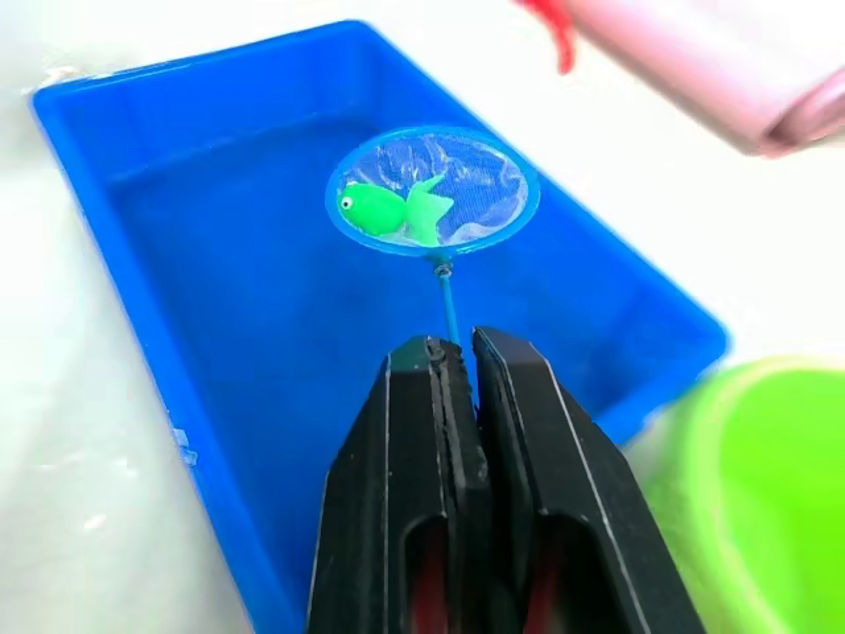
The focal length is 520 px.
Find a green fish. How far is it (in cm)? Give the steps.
Location: (376, 210)
Edge pixels: (347, 219), (449, 209)
Apparent span = sqrt((449 - 347)**2 + (219 - 209)**2) = 102 px
Actual span ~ 3.7 cm
Distance = focal length * actual span / apparent span = 520 * 3.7 / 102 = 18.9 cm
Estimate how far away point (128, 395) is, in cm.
22.6
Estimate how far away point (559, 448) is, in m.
0.061
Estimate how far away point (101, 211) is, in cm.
21.0
